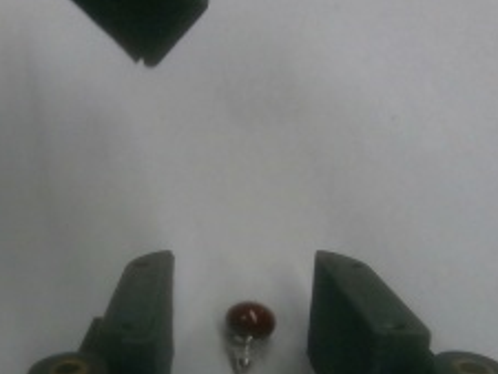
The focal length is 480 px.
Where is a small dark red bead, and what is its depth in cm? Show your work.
Position in the image: (251, 321)
Endpoints: (226, 319), (273, 319)
Apparent span = 273 - 226 = 47 px
Actual span ~ 1.1 cm
Depth = focal length * actual span / apparent span = 480 * 1.1 / 47 = 11.2 cm
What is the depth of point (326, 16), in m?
0.178
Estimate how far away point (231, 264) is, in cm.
12.6
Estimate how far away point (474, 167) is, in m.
0.135
